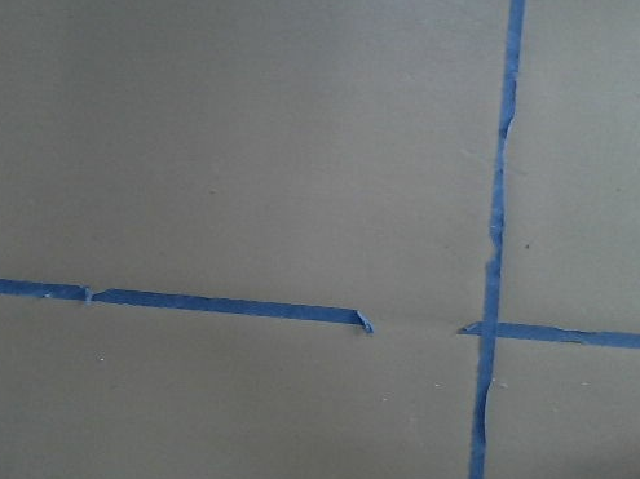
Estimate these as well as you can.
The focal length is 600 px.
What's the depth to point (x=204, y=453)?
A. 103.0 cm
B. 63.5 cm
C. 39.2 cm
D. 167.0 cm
C. 39.2 cm
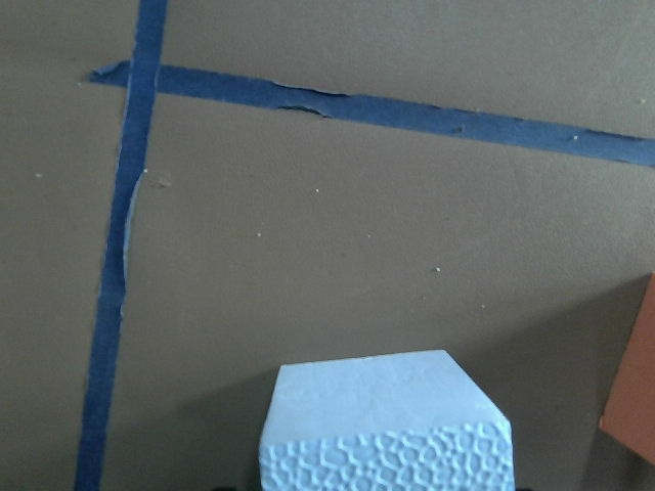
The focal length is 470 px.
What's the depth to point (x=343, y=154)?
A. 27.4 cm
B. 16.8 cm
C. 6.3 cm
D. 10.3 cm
B. 16.8 cm
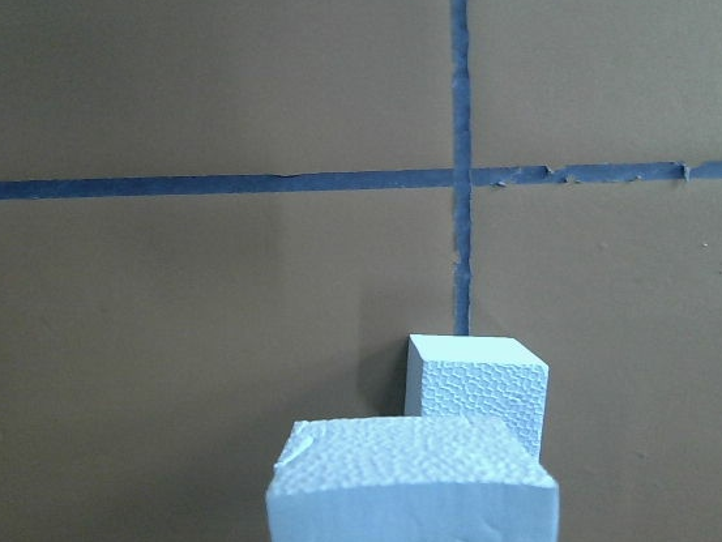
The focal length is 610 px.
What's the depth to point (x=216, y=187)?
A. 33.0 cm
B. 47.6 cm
A. 33.0 cm
